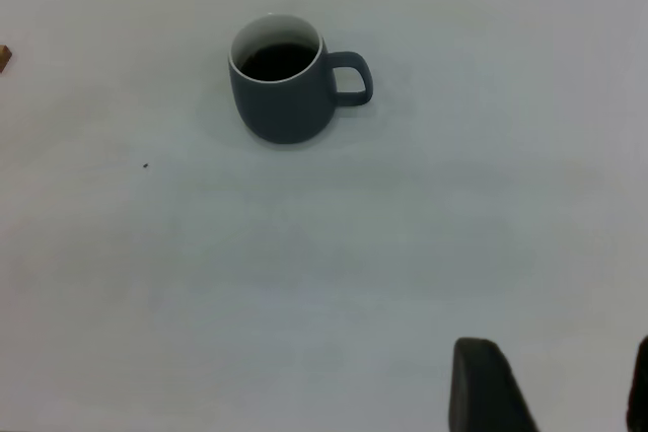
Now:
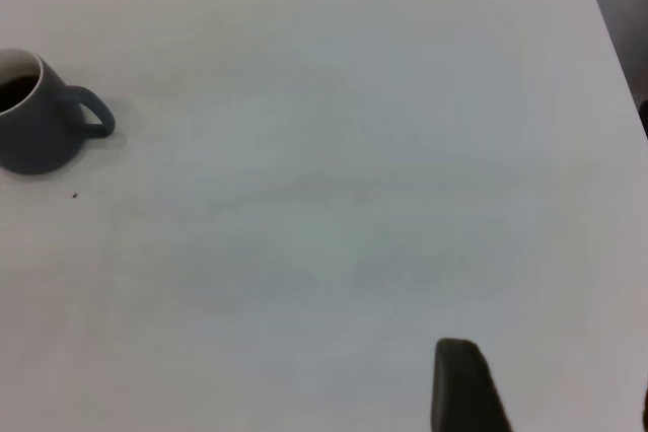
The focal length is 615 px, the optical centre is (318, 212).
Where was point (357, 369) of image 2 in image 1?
[409, 364]
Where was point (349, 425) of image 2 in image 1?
[397, 418]
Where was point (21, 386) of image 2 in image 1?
[83, 349]
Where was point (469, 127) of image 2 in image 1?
[540, 129]
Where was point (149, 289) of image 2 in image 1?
[210, 266]
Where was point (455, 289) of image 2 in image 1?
[515, 293]
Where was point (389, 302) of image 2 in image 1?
[446, 300]
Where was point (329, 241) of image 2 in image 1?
[388, 234]
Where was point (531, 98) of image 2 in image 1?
[608, 105]
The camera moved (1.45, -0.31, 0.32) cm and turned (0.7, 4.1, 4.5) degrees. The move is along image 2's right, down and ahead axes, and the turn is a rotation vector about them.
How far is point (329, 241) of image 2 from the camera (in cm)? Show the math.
In image 1: (388, 234)
Lens distortion: small
Corrected for the turn = (388, 234) rotated by (-0.7, -4.1, -4.5) degrees = (346, 238)
Shift in x = 346 - 329 = 17 px
Pixels from centre = 346 - 318 = 28 px
Depth = (focal length · move right - pixels from centre · move ahead) / shift = (615 · 1.45 - 28 · 0.32) / 17 = (891.75 - 8.96) / 17 = 882.79 / 17 = 51.9 cm
